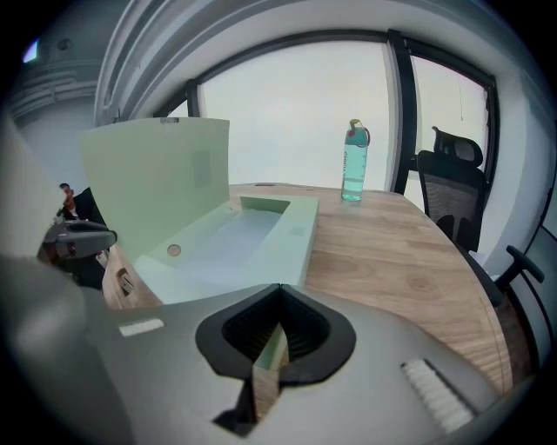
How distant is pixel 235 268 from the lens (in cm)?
18.3

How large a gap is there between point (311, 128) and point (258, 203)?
2.432ft

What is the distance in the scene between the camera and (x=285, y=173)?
979mm

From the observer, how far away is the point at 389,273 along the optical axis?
0.167 m

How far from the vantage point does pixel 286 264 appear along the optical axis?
0.455 feet

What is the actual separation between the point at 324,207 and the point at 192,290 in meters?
0.384

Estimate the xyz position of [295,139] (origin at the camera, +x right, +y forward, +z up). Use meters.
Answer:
(0.106, 0.825, 0.564)

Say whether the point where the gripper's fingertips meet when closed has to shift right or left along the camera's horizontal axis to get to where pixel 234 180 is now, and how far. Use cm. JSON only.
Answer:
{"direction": "left", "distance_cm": 43.6}

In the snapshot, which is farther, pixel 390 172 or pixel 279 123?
pixel 279 123

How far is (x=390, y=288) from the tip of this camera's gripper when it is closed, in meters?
0.179

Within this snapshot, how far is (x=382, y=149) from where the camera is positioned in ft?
2.102

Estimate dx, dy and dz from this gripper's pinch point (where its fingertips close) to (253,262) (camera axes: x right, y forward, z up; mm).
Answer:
(-23, 33, 5)

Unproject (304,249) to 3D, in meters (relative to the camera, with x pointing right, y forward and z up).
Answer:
(0.029, 0.153, -0.036)

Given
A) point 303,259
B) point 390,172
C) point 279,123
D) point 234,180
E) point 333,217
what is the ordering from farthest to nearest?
point 234,180 > point 279,123 > point 390,172 > point 333,217 > point 303,259

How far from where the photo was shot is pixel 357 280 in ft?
0.554

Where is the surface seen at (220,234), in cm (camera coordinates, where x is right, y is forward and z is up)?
(-12.9, 26.9, -3.1)

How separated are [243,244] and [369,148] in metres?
0.919

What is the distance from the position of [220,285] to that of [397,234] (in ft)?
1.191

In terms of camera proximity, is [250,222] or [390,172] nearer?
[250,222]

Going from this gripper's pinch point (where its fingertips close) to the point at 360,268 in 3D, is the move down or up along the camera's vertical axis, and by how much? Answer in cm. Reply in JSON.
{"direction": "down", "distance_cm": 2.6}

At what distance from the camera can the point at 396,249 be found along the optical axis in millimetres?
209

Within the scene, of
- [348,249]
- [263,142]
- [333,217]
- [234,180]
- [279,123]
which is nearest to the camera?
[348,249]

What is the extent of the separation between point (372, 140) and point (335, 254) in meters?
0.846

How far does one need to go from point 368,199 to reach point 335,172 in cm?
46.6

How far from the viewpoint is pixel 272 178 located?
1.041m

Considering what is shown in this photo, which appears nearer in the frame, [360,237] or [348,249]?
[348,249]

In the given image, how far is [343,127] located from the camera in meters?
0.674
